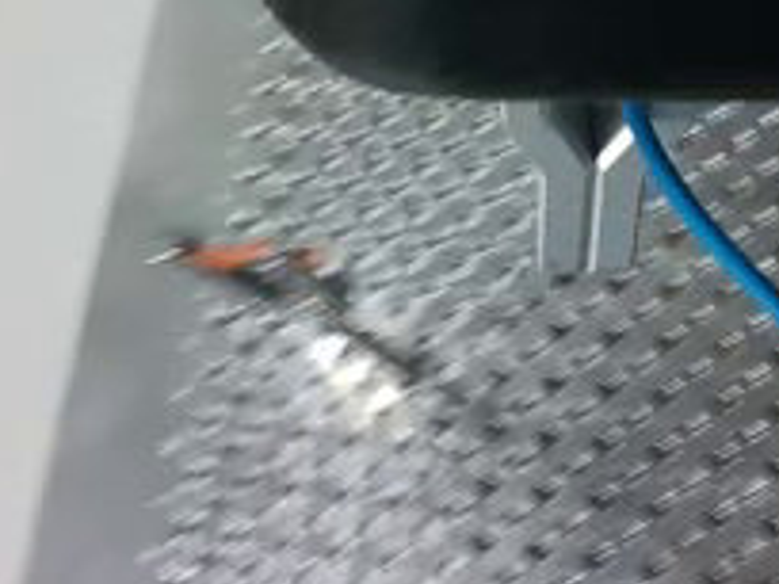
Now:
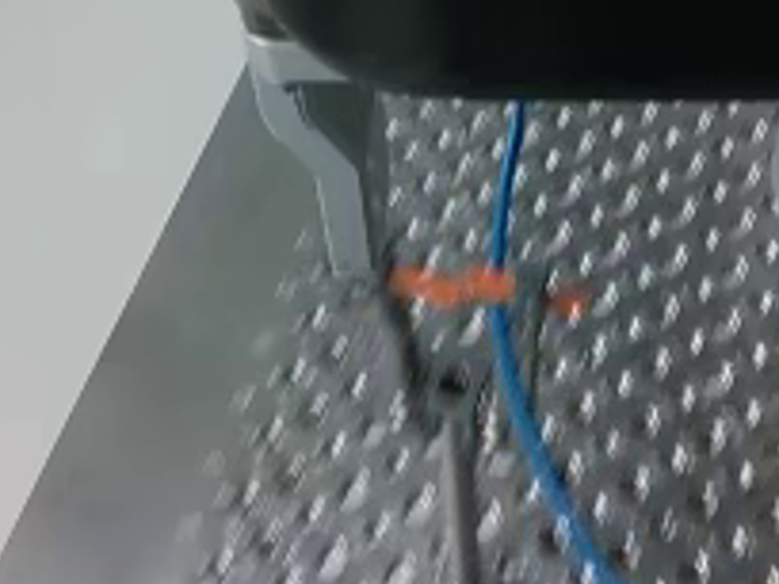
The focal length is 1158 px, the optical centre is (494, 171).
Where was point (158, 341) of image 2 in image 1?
[131, 216]
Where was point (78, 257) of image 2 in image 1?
[64, 148]
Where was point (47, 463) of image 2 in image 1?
[68, 321]
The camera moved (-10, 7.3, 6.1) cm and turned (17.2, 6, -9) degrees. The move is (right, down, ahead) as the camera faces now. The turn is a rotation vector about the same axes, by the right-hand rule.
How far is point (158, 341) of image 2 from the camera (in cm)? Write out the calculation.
Match in image 1: (131, 216)
Lens distortion: small
With the camera's turn undone = (131, 216) rotated by (-17.2, -6, 9) degrees = (-63, 512)
Parallax in x = -63 - 158 = -221 px
Pixels from centre = -63 - 494 = -557 px
Depth = (focal length · move right - pixels from centre · move ahead) / parallax = (1158 · (-10) - (-557) · 6.1) / (-221) = (-11580 - (-3397.7)) / (-221) = -8182.3 / (-221) = 37.0 cm
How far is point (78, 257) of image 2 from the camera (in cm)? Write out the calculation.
Match in image 1: (64, 148)
Lens distortion: small
With the camera's turn undone = (64, 148) rotated by (-17.2, -6, 9) degrees = (-116, 426)
Parallax in x = -116 - 78 = -194 px
Pixels from centre = -116 - 494 = -610 px
Depth = (focal length · move right - pixels from centre · move ahead) / parallax = (1158 · (-10) - (-610) · 6.1) / (-194) = (-11580 - (-3721)) / (-194) = -7859 / (-194) = 40.5 cm
